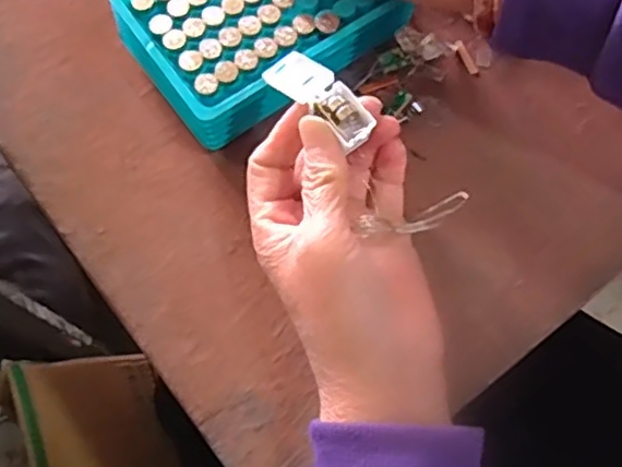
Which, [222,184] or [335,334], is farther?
[222,184]

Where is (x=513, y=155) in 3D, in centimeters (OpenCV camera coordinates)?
(10.4, -4.0, 35.5)

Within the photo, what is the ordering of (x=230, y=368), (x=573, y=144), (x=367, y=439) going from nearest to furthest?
(x=367, y=439), (x=230, y=368), (x=573, y=144)

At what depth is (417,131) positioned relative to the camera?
0.361 metres

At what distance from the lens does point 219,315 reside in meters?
0.330

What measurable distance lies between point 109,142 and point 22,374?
0.933ft

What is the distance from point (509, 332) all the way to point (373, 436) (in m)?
0.095

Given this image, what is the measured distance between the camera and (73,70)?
38.5 cm

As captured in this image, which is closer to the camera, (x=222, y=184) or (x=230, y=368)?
(x=230, y=368)

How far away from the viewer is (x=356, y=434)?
0.263m

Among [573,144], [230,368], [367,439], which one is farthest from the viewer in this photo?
[573,144]

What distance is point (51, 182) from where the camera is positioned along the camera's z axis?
36.1cm

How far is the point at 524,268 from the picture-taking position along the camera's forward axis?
332 mm

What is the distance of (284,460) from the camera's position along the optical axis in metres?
0.306

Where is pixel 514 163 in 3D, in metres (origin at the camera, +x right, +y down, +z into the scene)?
(0.104, -0.036, 0.354)

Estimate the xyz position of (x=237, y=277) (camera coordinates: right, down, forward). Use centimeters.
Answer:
(-3.6, 2.2, 33.5)

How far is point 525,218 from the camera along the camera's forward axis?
0.341 meters

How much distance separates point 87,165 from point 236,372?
137 millimetres

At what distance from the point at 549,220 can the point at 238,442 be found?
18.5cm

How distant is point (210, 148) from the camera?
35.3cm

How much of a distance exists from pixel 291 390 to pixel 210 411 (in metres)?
0.039

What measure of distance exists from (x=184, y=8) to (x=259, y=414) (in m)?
0.203
